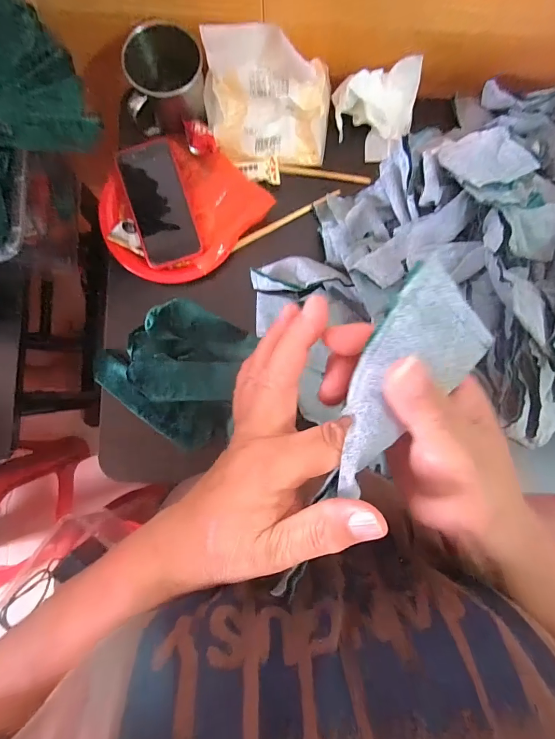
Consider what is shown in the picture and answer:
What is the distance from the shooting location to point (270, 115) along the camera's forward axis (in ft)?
1.371

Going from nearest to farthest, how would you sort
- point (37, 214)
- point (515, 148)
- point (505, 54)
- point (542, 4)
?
point (515, 148) → point (542, 4) → point (505, 54) → point (37, 214)

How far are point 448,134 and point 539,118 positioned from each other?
10.0 cm

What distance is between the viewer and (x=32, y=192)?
0.547 meters

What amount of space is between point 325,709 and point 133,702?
0.079m

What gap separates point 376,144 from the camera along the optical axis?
0.473 metres

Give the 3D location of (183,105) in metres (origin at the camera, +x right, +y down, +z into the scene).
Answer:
(-0.106, -0.299, 0.426)

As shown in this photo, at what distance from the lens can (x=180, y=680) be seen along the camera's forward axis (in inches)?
6.26

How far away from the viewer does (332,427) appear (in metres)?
0.187

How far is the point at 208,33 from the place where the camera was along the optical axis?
1.220 ft

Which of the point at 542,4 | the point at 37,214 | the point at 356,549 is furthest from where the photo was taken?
the point at 37,214

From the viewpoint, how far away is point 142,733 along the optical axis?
0.143 m

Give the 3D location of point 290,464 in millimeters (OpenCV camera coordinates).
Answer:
(6, 47, 186)

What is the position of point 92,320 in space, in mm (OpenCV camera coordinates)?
(-347, -92, 704)

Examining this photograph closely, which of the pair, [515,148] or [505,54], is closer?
[515,148]

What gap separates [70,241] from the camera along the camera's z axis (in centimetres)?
62.6

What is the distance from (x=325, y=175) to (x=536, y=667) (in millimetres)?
488

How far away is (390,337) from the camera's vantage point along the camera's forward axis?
17.5 centimetres

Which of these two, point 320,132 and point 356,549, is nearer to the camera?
point 356,549

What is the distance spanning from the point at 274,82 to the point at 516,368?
0.391 metres

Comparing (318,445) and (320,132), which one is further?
(320,132)

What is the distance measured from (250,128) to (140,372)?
30.4cm

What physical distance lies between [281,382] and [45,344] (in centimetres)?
56.5
